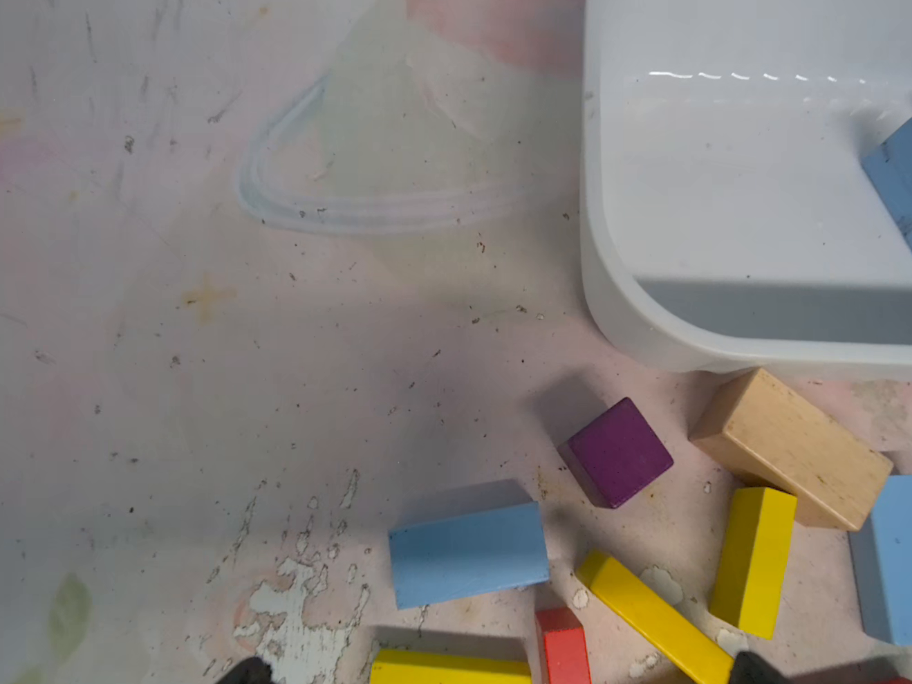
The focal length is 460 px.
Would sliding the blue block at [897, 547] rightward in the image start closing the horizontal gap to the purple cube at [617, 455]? no
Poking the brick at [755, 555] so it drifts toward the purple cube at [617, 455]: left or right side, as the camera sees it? right
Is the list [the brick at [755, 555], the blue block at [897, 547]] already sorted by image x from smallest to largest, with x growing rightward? yes
